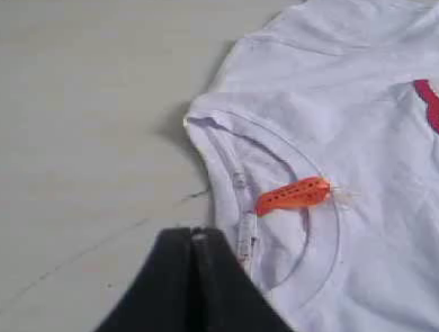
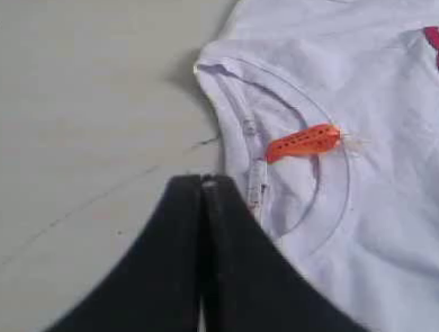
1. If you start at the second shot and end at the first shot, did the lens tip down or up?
Up.
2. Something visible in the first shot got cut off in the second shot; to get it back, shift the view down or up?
Up.
